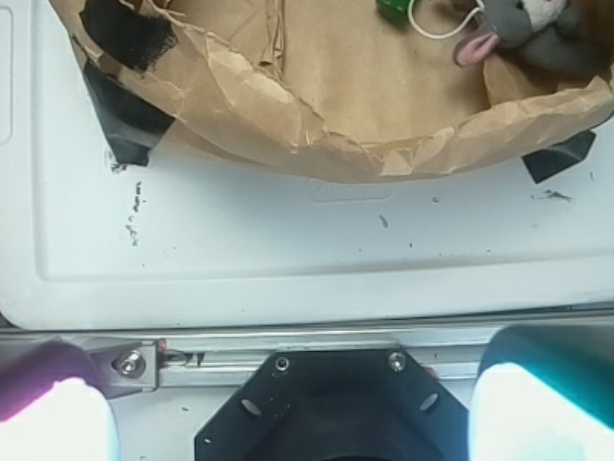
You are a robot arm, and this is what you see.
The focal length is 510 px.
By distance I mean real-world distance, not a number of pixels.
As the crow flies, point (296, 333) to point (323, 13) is 0.18 meters.
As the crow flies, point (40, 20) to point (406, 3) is 0.21 meters.
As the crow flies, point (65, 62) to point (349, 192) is 0.18 meters.
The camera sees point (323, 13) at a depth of 0.27 meters.
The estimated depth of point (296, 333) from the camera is 0.28 meters.
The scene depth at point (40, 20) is 0.27 meters.
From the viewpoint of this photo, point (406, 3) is 0.26 meters away.
